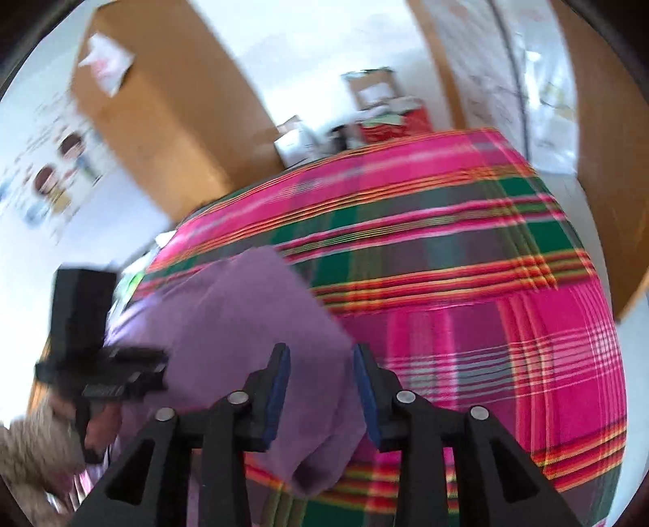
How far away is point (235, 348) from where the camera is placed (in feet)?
0.522

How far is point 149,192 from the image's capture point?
127.5 centimetres

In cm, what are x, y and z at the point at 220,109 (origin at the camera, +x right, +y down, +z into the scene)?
(-49.3, -84.5, 90.6)

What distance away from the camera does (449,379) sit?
0.120 meters

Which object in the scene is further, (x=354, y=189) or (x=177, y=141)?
(x=177, y=141)

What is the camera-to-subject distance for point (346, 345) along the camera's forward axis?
0.464 ft

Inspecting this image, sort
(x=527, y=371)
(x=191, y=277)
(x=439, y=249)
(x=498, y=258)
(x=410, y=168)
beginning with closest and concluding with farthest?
(x=527, y=371) → (x=498, y=258) → (x=439, y=249) → (x=410, y=168) → (x=191, y=277)

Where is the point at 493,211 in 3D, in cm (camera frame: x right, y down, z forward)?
(15.0, -6.4, 17.3)

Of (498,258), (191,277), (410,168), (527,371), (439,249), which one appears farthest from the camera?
(191,277)

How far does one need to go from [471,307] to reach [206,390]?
0.186 metres

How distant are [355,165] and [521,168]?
23.1 centimetres

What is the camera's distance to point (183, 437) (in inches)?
2.35

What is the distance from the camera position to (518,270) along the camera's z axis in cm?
13.3

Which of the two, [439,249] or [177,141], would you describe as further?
[177,141]

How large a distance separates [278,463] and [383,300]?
129 mm

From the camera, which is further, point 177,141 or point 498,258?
point 177,141

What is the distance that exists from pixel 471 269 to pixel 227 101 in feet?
4.341

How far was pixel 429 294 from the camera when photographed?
160mm

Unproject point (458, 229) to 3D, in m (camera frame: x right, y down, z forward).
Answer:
(0.112, -0.045, 0.181)

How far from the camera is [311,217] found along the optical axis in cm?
29.1

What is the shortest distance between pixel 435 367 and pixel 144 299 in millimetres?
487

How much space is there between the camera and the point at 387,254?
0.660 ft

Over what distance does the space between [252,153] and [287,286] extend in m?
1.211
